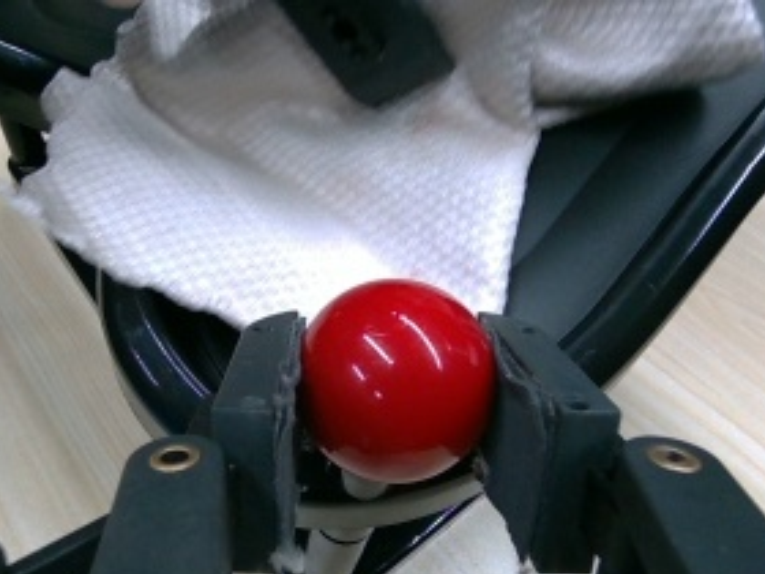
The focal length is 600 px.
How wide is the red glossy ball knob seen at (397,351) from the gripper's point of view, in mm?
26 mm
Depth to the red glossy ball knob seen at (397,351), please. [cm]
7.8 cm
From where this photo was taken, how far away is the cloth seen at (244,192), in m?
0.159 m
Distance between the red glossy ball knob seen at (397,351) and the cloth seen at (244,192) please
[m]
0.096 m
